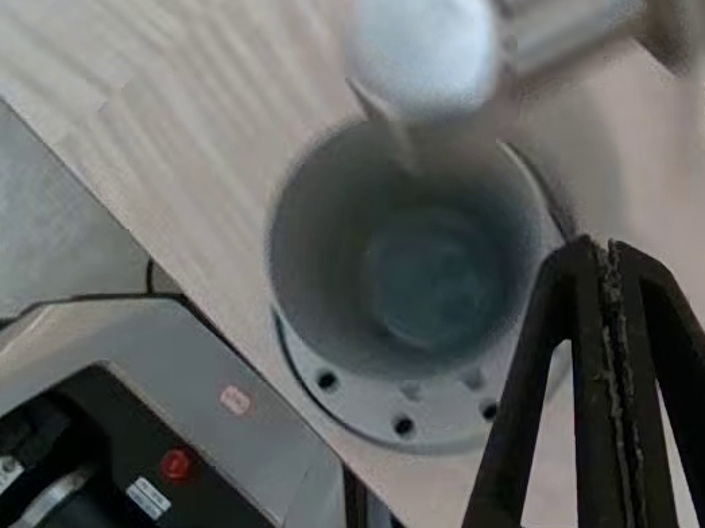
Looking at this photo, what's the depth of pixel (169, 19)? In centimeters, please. 39.6 cm
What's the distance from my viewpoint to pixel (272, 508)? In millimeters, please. 910 mm
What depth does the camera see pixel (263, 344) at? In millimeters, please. 382 mm
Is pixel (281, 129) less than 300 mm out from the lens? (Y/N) N
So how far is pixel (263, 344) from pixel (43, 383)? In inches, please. 25.5 in
